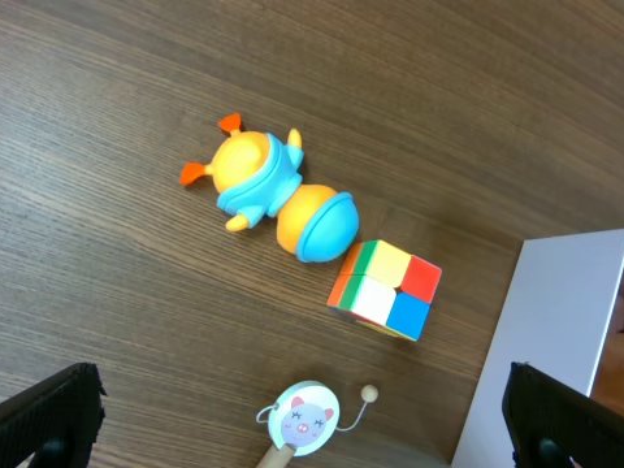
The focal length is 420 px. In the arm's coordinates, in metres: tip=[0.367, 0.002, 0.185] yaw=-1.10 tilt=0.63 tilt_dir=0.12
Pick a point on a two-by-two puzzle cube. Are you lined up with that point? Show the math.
Two-by-two puzzle cube: pixel (386, 284)
Spot straight below the gripper: (230, 320)
Error right in the picture ≈ 0.092 m
Error up in the picture ≈ 0.026 m
Picture right, in the arm's axes = (cos(yaw), sin(yaw)) = (cos(-1.10), sin(-1.10)) = (0.454, -0.891)
Picture up, in the arm's axes = (-sin(yaw), cos(yaw)) = (0.891, 0.454)
Move = error right × picture right + error up × picture up = 0.092 × (0.454, -0.891) + 0.026 × (0.891, 0.454) = (0.065, -0.070) m
New position = tip + move = (0.367, 0.002) + (0.065, -0.070) = (0.432, -0.068) m
Length of the move = √(0.065² + (-0.070)²) = 0.096 m
Lined up (within 0.02 m)? 0.096 ≥ 0.02, so no
